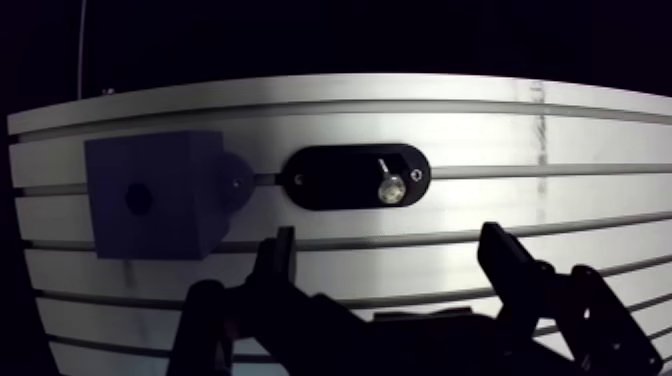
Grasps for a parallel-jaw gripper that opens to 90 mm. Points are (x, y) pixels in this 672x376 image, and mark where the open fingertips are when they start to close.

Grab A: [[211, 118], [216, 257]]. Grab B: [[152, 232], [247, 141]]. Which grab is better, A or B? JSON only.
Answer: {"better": "A", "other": "finger_hits_object"}

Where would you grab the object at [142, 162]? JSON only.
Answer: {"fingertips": [[180, 120], [214, 255]]}

